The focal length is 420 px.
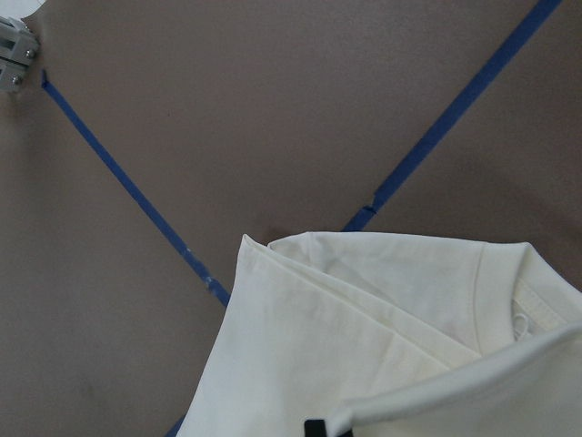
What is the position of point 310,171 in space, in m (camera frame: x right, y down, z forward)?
(0.013, -0.033, 0.302)

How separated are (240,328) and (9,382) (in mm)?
313

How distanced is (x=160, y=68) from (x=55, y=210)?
186 millimetres

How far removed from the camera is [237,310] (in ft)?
1.064

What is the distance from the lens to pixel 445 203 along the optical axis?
26.0 centimetres

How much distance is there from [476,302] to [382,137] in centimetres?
11.9

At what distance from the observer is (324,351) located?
291mm

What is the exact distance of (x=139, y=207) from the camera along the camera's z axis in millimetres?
375

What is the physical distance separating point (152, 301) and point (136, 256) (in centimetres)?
4.3

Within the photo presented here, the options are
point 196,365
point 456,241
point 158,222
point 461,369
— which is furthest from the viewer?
point 158,222

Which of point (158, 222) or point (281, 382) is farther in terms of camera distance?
point (158, 222)

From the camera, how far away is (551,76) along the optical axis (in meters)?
0.237

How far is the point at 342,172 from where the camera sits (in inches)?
11.47

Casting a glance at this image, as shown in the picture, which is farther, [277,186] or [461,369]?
[277,186]

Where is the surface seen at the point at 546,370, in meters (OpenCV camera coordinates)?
(0.123, 0.074, 0.203)

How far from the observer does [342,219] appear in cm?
29.0

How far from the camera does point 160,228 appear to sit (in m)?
0.364

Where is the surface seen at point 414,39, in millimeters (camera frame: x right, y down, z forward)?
(79, -115, 272)

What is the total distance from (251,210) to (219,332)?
0.100m

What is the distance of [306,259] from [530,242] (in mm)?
140

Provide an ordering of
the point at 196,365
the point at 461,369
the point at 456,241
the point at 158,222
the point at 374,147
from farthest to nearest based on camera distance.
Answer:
the point at 158,222, the point at 196,365, the point at 374,147, the point at 456,241, the point at 461,369

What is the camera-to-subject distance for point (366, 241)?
280mm

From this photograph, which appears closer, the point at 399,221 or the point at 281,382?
the point at 399,221
